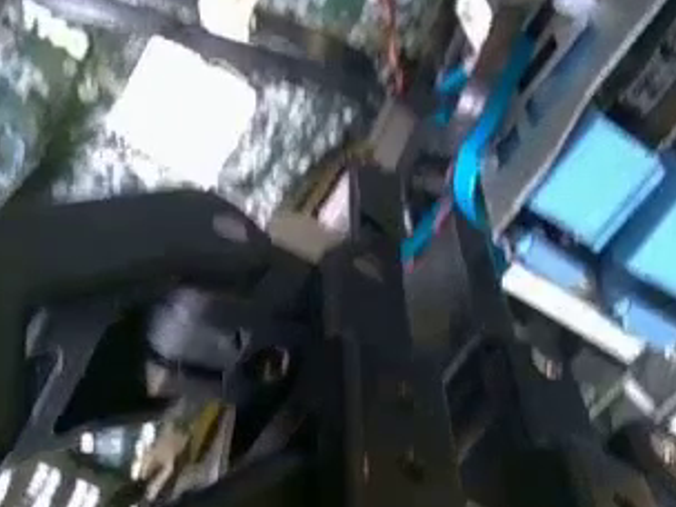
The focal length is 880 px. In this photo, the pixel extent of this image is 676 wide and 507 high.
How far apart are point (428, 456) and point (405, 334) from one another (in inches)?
0.85

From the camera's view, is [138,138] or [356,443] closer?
[356,443]

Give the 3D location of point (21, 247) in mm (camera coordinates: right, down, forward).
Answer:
(-31, -1, 88)

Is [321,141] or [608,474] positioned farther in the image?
[321,141]

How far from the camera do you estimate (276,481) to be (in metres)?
0.083

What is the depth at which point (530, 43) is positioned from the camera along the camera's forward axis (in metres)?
0.255

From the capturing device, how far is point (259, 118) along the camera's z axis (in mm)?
345

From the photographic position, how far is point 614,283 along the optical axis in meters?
0.223

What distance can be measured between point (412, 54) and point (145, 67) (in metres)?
0.100

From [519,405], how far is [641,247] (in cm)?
12.3

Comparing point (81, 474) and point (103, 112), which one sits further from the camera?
point (81, 474)

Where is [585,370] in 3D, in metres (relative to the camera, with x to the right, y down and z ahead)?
(0.072, 0.034, 0.250)

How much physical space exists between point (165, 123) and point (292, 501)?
0.278 metres

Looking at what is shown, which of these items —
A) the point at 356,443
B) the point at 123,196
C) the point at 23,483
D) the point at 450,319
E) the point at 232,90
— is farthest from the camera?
the point at 23,483

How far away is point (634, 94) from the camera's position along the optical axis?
0.662ft

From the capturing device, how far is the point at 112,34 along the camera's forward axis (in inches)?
13.13

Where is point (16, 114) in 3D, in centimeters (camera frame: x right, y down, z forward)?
(-12.5, -5.4, 35.0)

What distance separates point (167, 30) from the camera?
0.627ft

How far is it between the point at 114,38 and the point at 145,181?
57mm

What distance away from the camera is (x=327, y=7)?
32.5cm

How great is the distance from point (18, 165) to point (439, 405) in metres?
0.303

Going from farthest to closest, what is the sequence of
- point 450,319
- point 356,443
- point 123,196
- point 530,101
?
point 530,101
point 450,319
point 123,196
point 356,443

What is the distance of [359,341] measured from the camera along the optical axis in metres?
0.098
